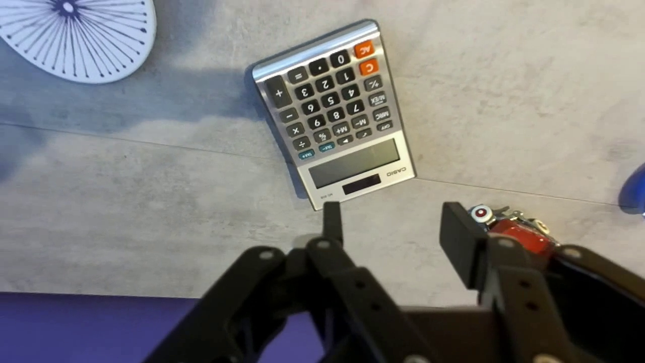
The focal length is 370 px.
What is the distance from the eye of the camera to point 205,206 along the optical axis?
1.199ft

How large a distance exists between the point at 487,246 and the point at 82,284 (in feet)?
1.464

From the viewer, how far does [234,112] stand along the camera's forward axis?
1.005 feet

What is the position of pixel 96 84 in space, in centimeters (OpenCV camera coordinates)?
(-17.2, -7.5, 28.0)

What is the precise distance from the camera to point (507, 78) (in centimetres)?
31.7

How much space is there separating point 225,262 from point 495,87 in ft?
1.074

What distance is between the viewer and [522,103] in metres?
0.335

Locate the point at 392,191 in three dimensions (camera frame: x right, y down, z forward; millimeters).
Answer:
(71, 8, 383)

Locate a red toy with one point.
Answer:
(524,237)

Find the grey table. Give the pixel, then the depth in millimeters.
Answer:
[151,227], 375 millimeters

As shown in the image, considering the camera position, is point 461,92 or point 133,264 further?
point 133,264

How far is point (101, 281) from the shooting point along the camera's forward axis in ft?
1.364

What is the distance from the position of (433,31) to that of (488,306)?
9.42 inches

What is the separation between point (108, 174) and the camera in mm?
331

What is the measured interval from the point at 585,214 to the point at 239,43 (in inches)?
17.00

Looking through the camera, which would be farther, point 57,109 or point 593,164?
point 593,164

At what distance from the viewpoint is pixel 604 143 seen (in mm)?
375

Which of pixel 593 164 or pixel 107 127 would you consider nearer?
pixel 107 127

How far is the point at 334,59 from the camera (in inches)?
10.82
